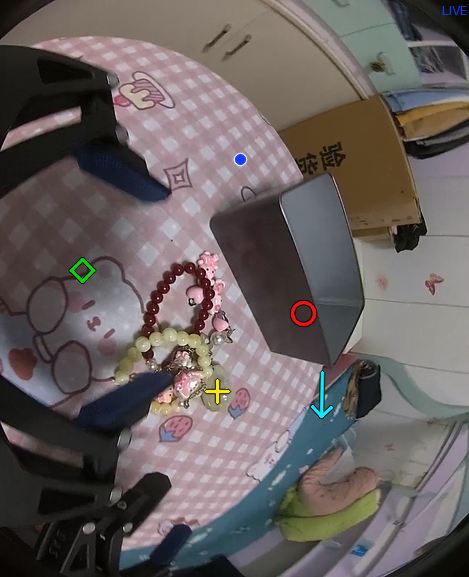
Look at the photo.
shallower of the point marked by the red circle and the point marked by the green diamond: the point marked by the green diamond
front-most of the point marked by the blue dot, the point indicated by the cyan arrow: the point marked by the blue dot
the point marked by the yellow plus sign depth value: 6 in
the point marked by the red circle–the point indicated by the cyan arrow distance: 43 in
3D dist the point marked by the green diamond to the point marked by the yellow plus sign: 5 in
